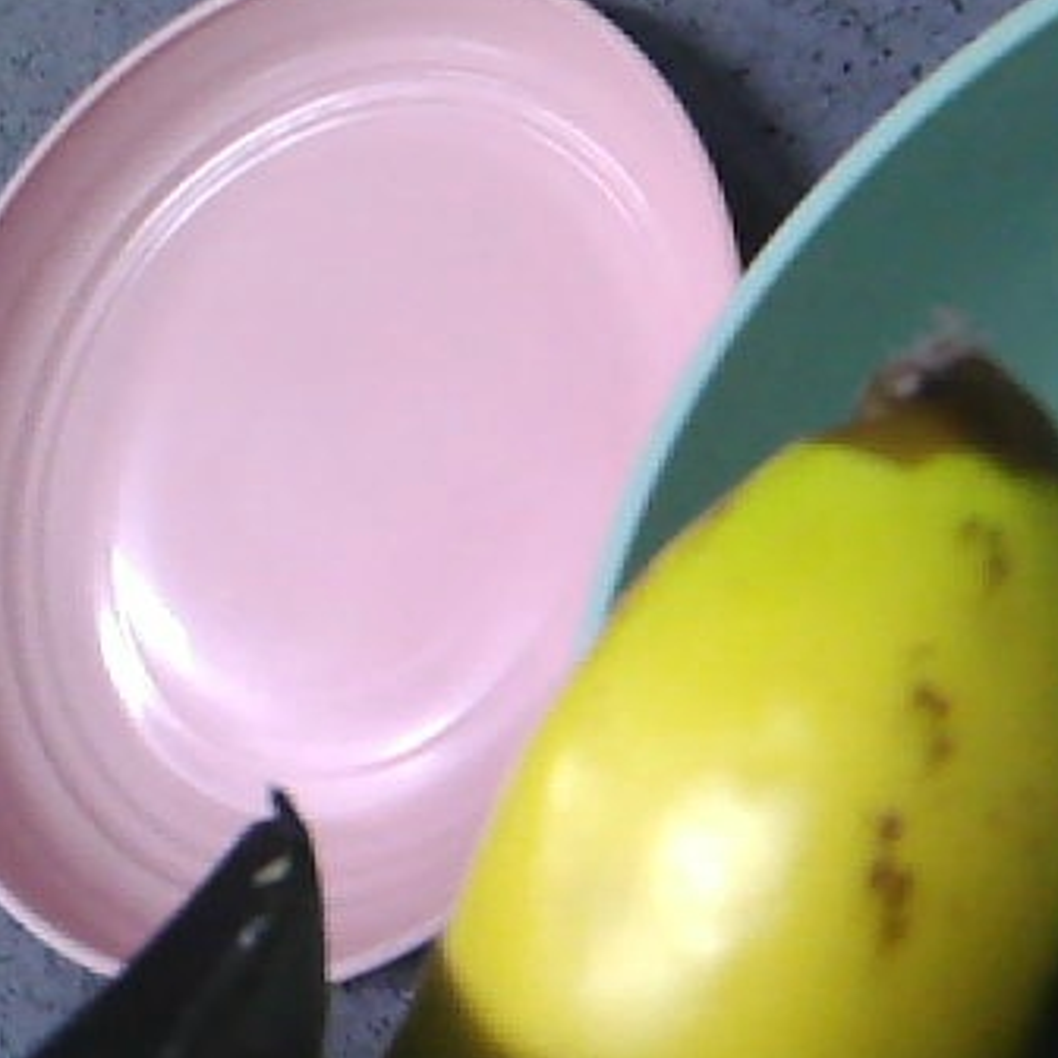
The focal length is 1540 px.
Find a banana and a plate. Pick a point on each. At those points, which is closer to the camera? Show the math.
Banana: pixel (735, 990), depth ≈ 8.3 cm
Plate: pixel (316, 338), depth ≈ 32.3 cm
Compare the depths: 8.3 < 32.3
Answer: banana
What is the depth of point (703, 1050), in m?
0.08
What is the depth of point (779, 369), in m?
0.18
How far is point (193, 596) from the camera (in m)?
0.32
